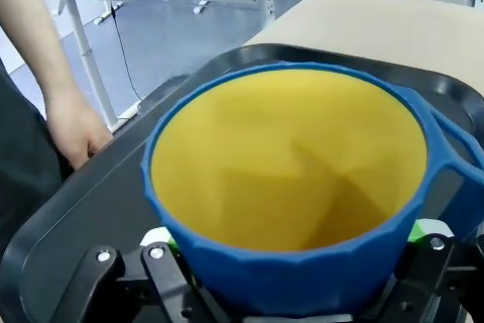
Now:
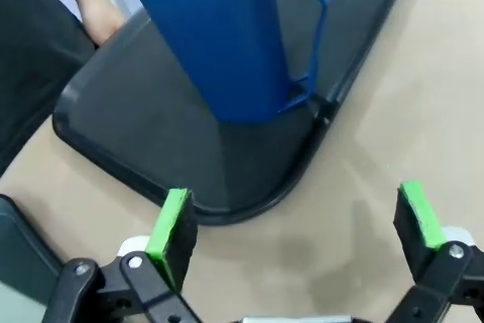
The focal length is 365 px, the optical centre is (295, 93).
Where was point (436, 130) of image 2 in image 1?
out of view
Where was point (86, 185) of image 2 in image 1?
out of view
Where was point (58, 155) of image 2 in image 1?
out of view
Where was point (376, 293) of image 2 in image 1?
out of view
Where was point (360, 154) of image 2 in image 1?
out of view
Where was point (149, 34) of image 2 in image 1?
[138, 177]
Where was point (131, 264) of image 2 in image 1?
on the gripper
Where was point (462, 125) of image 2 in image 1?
out of view
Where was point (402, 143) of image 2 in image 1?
out of view
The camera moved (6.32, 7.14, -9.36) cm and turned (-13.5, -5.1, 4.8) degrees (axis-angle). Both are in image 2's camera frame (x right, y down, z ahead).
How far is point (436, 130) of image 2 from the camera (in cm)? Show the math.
Same point in image 1: out of view, so can't triangulate
Depth by eye ≈ 22.7 cm
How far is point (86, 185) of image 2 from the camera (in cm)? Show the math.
Same point in image 1: out of view, so can't triangulate
Depth by eye ≈ 24.8 cm
